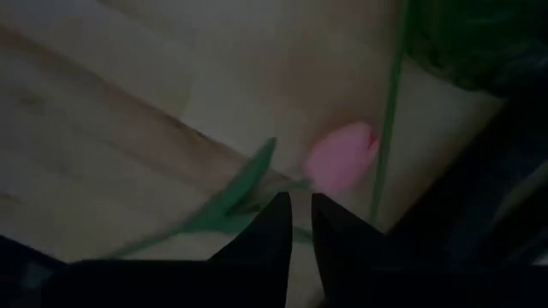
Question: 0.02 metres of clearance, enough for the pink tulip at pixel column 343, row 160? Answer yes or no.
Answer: No.

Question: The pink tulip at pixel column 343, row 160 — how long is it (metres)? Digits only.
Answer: 0.050

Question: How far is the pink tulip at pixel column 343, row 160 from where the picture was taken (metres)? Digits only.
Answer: 0.169

